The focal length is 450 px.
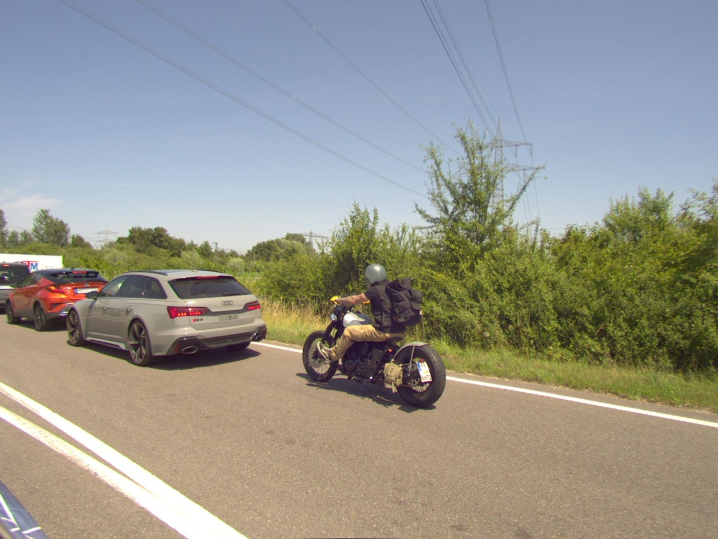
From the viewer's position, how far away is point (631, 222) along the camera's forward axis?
1245 centimetres

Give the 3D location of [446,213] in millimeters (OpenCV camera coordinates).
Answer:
(1997, -1247, 10236)

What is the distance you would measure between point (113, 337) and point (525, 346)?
725cm

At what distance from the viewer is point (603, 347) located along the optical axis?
7273 mm

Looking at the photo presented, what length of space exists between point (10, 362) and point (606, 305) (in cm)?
975

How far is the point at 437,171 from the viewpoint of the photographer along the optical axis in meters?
10.7

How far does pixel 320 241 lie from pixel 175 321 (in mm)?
14992

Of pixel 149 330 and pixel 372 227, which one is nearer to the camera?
pixel 149 330

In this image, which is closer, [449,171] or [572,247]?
[572,247]

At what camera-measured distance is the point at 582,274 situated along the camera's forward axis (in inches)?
320

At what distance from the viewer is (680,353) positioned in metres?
6.71

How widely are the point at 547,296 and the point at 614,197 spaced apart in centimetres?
725

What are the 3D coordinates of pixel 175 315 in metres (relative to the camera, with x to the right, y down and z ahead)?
(-2.68, 0.66, 6.49)

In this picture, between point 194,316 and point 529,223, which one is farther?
point 529,223

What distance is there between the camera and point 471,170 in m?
10.0

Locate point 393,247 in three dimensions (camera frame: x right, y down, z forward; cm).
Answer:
(138, -86, 1775)

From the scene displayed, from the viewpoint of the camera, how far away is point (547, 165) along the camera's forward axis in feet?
28.3

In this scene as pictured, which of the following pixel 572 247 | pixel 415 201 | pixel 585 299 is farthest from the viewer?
pixel 415 201

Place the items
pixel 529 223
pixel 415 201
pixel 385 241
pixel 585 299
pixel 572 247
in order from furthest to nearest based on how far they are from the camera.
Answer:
1. pixel 385 241
2. pixel 415 201
3. pixel 529 223
4. pixel 572 247
5. pixel 585 299

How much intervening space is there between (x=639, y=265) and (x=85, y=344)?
10117 millimetres

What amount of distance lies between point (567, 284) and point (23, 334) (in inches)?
482

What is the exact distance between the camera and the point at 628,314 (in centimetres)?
701

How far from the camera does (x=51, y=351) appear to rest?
8.27 m
